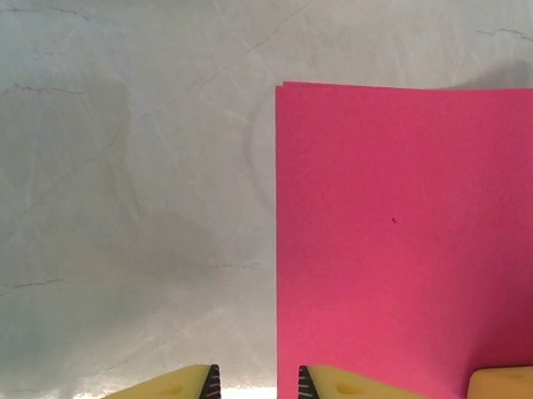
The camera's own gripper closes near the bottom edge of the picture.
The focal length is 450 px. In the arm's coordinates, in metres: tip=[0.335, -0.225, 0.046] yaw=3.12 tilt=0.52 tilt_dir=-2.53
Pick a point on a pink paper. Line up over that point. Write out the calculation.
Pink paper: pixel (416, 193)
Spot straight below the gripper: (213, 337)
Error right in the image: about 0.063 m
Error up in the image: about 0.035 m
Image right, in the arm's axes = (cos(yaw), sin(yaw)) = (cos(3.12), sin(3.12)) = (-1.000, 0.022)
Image up, in the arm's axes = (-sin(yaw), cos(yaw)) = (-0.022, -1.000)
Move = error right * image right + error up * image up = 0.063 * (-1.000, 0.022) + 0.035 * (-0.022, -1.000) = (-0.064, -0.034) m
Target = tip + move = (0.335, -0.225) + (-0.064, -0.034) = (0.271, -0.259) m
Length of the move = sqrt((-0.064)^2 + (-0.034)^2) = 0.072 m
Lined up before the move (within 0.02 m)? 0.072 >= 0.02, so no
